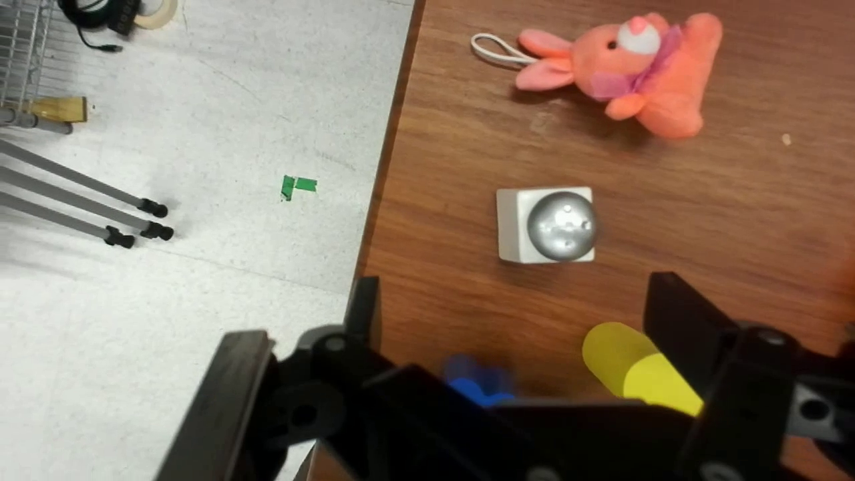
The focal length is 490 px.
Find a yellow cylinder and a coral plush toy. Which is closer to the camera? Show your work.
Yellow cylinder: pixel (630, 364), depth ≈ 19.0 cm
Coral plush toy: pixel (628, 63), depth ≈ 21.5 cm
Depths: 19.0 < 21.5
Closer to the camera: yellow cylinder
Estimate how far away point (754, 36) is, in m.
0.241
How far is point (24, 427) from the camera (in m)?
1.099
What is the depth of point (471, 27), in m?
0.251
